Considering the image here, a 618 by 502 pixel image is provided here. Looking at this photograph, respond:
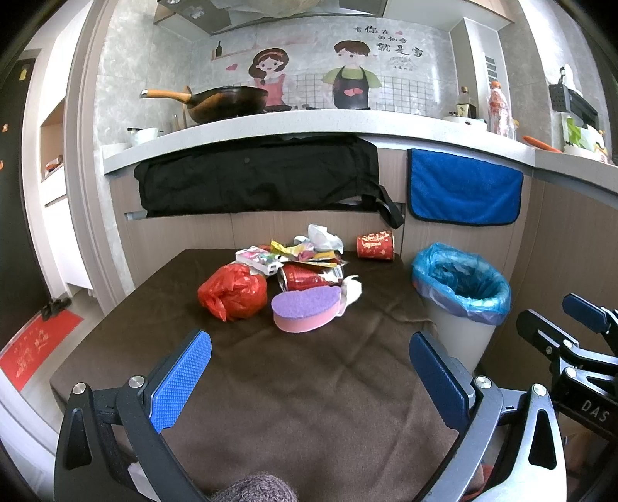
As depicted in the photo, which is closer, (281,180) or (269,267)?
(269,267)

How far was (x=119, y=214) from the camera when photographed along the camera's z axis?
631 millimetres

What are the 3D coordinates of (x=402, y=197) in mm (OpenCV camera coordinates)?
(220, -150, 520)

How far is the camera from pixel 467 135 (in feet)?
1.337

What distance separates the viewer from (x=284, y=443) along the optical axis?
178 millimetres

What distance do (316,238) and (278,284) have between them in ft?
0.445

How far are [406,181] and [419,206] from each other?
0.067 m

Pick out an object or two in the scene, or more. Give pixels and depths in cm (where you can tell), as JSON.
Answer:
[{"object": "black bag", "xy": [258, 176], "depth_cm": 52.1}, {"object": "red mat", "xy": [34, 347]}, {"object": "white tissue", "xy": [353, 290], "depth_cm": 38.3}, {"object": "kitchen counter", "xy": [309, 123], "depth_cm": 45.5}, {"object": "brown-covered table", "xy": [293, 386], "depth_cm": 24.4}, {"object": "crushed red can", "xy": [303, 276], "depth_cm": 38.4}]

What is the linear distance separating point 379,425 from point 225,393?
0.559ft

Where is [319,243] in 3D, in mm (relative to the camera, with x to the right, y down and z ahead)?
(21, -37, 514)

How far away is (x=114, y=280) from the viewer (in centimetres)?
64.8

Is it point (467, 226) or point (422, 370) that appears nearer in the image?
point (422, 370)

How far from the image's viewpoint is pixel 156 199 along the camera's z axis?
1.895 feet

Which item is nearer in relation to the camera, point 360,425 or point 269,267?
point 360,425

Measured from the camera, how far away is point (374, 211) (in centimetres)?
54.8

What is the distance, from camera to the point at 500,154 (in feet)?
1.329

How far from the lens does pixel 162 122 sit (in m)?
0.798

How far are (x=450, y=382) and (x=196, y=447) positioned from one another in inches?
9.27
